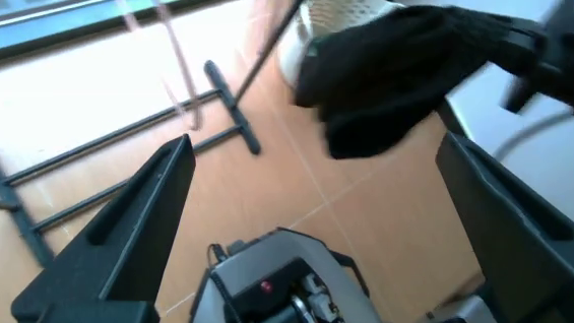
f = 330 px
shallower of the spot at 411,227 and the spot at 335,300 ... the spot at 335,300
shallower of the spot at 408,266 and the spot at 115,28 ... the spot at 115,28
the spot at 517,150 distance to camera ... 1.48 meters
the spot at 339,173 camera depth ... 1.41 meters
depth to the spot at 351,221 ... 1.38 meters
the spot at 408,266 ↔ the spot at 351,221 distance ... 0.34 meters
